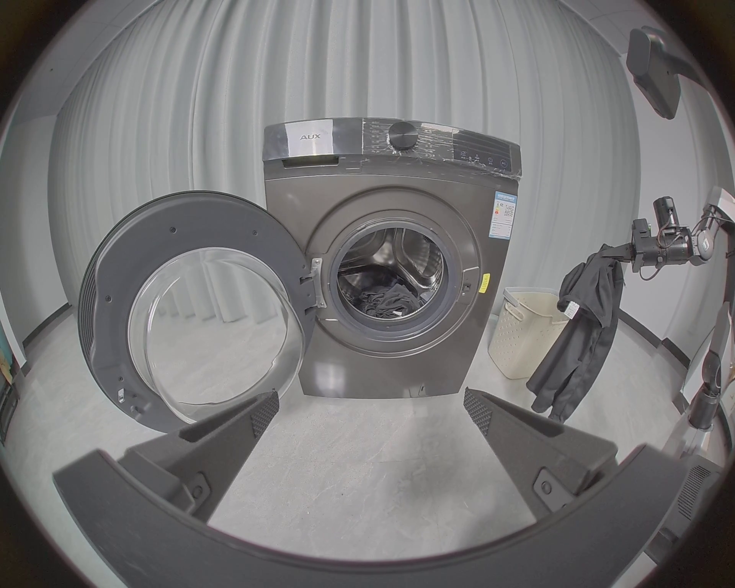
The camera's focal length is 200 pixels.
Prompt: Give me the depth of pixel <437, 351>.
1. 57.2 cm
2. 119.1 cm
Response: 1. 57.2 cm

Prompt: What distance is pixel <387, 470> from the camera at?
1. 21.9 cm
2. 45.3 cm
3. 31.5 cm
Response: 2. 45.3 cm

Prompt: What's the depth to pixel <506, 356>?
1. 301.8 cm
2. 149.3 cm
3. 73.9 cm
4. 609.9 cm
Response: 3. 73.9 cm

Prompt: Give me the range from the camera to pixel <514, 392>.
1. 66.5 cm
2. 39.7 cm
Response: 1. 66.5 cm

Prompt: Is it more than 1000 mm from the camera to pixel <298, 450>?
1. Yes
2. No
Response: 2. No

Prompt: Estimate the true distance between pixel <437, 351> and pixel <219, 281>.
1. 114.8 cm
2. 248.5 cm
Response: 1. 114.8 cm

